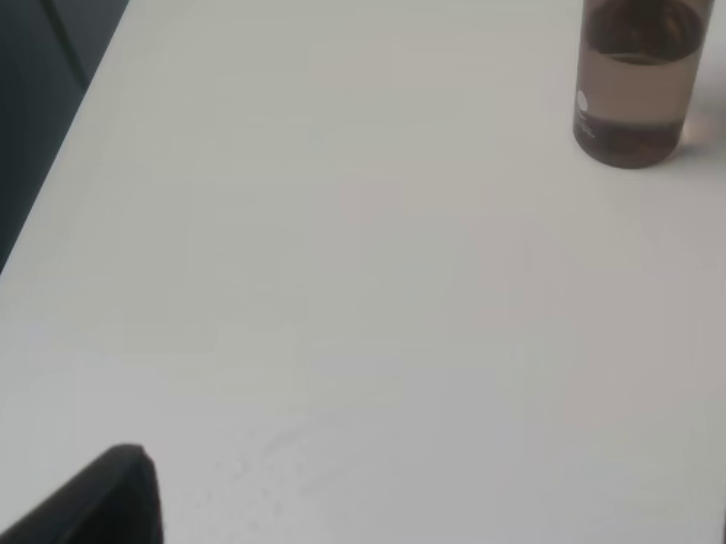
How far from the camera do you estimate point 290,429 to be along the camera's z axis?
1.344ft

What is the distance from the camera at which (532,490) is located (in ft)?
1.247

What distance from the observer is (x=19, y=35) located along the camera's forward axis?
35.64 inches

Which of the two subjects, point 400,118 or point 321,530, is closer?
point 321,530

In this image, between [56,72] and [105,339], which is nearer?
[105,339]

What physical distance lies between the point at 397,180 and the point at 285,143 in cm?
7.5

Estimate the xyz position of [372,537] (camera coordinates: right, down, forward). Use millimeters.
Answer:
(4, 110, 374)

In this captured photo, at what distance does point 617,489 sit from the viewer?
377 mm

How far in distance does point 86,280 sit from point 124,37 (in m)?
0.208

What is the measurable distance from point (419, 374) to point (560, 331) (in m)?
0.072

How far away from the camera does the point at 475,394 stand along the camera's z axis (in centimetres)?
41.2

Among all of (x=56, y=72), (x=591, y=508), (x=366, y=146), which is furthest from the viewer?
(x=56, y=72)

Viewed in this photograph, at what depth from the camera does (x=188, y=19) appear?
24.04 inches

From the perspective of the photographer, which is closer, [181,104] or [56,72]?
[181,104]

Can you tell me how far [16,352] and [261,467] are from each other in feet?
0.474

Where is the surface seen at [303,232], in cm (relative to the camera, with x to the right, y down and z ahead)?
(-3.2, -2.1, 48.3)

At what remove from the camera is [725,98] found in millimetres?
519

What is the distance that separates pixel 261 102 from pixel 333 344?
18.9 centimetres

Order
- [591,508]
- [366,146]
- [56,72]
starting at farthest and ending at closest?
1. [56,72]
2. [366,146]
3. [591,508]

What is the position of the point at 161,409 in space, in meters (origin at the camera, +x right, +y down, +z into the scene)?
(-0.094, 0.064, 0.422)

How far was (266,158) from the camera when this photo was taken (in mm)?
522

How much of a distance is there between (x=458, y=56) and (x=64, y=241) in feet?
0.866

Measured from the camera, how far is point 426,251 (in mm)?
467
